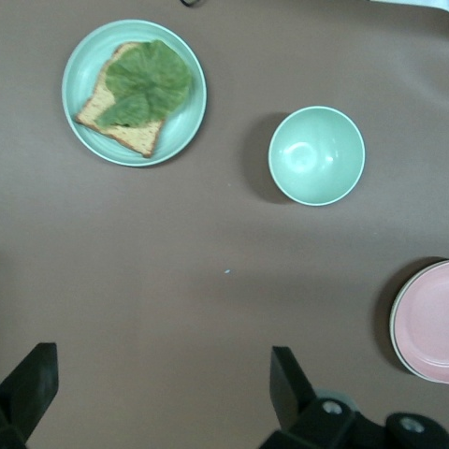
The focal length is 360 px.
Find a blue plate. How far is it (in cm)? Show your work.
Pixel: (95, 49)
Edges: (134, 20), (134, 166)
Apparent span = 166 − 20 = 146 px
True span ≈ 20.1 cm
Distance from the camera = focal length × true span / apparent span = 360 × 20.1 / 146 = 49.6 cm
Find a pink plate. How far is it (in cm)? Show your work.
Pixel: (437, 320)
Edges: (436, 264), (436, 381)
Apparent span = 381 − 264 = 117 px
True span ≈ 18.7 cm
Distance from the camera = focal length × true span / apparent span = 360 × 18.7 / 117 = 57.5 cm
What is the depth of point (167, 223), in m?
0.547
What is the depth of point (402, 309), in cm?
56.2
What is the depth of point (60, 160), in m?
0.529
